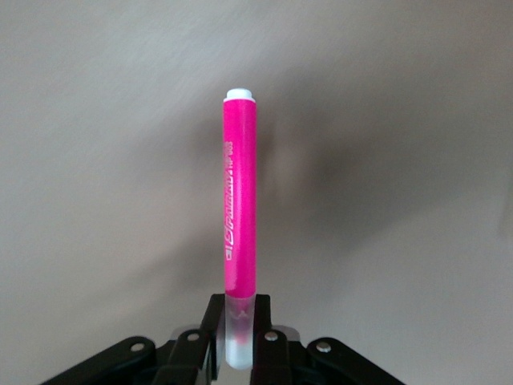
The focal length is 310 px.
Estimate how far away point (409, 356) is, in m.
0.239
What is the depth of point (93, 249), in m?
0.190
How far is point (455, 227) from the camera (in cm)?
20.5
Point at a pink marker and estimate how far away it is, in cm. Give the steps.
Location: (239, 106)
Edges: (240, 88), (240, 368)
Size in pixels = 368 - 88 = 280 px
True size ~ 12.6 cm
Depth = focal length * true size / size in pixels = 310 * 12.6 / 280 = 13.9 cm
